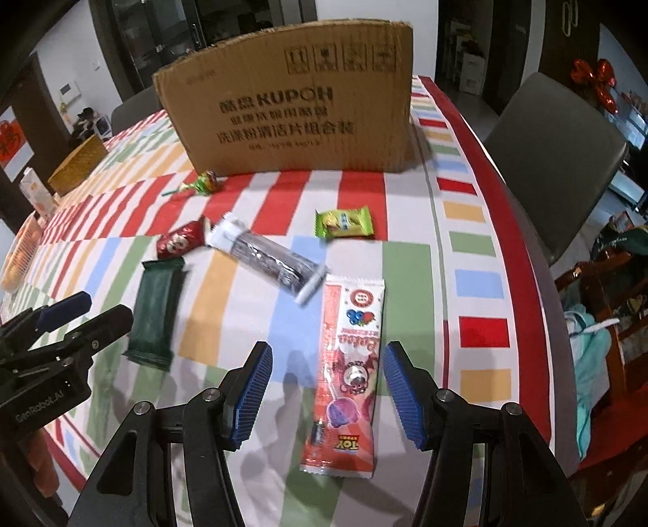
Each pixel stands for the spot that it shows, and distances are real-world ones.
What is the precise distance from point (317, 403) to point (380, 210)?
154mm

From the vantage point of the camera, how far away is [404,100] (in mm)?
152

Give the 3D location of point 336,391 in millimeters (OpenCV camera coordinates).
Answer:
(5, 60, 125)

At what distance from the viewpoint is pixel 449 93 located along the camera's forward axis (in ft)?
7.00

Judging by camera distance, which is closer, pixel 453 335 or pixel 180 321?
pixel 453 335

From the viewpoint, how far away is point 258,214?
8.38 inches

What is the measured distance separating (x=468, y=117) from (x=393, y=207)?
2517mm

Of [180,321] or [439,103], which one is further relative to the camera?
[439,103]

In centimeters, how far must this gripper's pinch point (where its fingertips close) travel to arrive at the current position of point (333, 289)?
4.6

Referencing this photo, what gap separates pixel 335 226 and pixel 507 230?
155 millimetres

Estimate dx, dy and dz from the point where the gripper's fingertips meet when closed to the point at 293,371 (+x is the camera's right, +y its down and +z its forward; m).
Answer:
(-0.022, 0.020, 0.014)

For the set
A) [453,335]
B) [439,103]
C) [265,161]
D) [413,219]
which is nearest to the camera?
[453,335]

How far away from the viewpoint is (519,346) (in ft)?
0.43

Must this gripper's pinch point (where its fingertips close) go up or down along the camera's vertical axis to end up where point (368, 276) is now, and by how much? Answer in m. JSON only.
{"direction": "up", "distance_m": 0.039}

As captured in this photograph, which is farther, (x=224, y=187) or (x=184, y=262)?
(x=224, y=187)

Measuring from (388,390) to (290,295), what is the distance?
0.291 feet

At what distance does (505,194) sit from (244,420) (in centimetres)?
28.4

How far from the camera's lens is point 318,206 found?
20.9 centimetres

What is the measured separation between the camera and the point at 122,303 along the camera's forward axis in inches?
7.12

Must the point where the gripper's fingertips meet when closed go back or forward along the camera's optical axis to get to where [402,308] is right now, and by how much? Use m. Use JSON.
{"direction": "forward", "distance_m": 0.027}

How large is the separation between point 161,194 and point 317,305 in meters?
0.26

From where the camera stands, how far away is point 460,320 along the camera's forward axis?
148 mm

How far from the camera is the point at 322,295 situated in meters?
0.17

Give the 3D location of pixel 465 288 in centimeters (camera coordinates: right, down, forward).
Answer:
(9.8, 0.6, 15.8)

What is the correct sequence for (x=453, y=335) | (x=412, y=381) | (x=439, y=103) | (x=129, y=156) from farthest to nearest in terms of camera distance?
(x=129, y=156) → (x=439, y=103) → (x=453, y=335) → (x=412, y=381)

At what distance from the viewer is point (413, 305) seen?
0.16 meters

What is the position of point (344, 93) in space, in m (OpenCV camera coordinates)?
(0.013, -0.143, 0.155)
